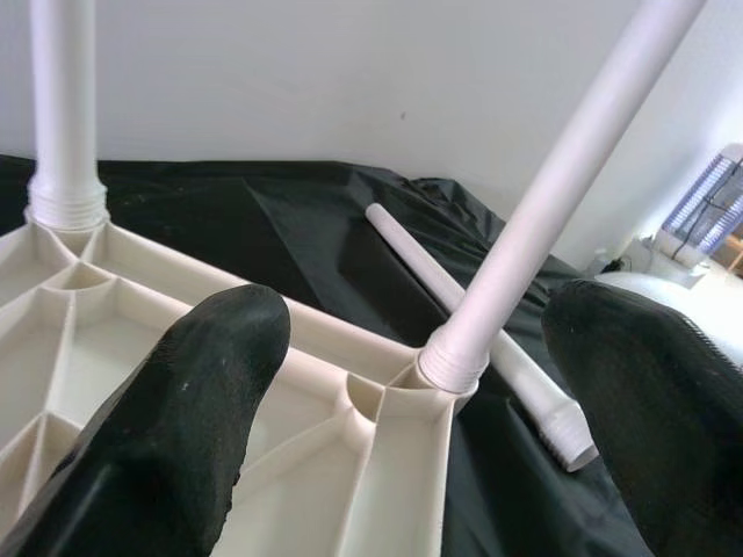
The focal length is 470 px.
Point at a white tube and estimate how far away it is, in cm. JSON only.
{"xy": [453, 360], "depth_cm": 33.6}
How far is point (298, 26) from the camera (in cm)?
47.5
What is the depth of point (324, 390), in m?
0.303
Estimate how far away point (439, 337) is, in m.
0.344
